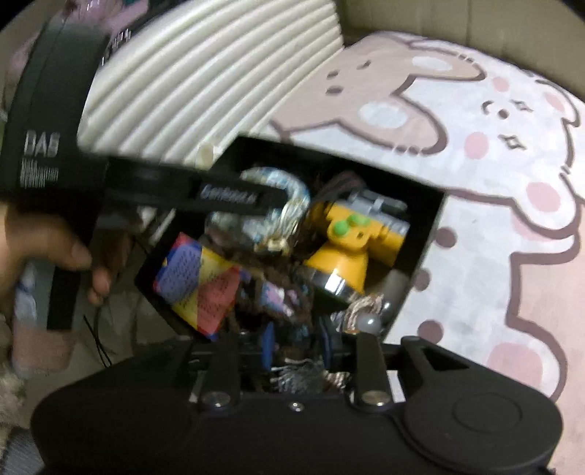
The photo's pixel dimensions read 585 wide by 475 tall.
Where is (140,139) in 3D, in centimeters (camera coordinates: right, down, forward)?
(-16.3, -11.8, 22.8)

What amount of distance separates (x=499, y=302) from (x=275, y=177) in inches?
8.53

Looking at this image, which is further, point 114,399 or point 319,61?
point 319,61

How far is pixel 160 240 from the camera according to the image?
218 millimetres

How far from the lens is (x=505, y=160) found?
0.219 meters

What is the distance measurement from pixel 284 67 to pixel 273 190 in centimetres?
29.7

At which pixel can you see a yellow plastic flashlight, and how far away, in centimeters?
(347,249), 18.1 centimeters

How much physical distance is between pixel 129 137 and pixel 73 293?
0.574 ft

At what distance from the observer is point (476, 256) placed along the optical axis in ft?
0.642

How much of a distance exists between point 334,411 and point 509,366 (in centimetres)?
19.7

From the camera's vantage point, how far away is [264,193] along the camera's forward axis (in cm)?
14.4

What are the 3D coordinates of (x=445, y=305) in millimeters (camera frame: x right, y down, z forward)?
(116, 41, 191)

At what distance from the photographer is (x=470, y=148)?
0.776 feet

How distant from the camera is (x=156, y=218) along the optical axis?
0.293 metres

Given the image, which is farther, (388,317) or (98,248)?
(388,317)

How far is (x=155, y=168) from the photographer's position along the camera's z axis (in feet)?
0.311

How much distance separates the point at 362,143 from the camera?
10.98 inches

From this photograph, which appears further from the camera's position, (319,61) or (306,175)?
(319,61)
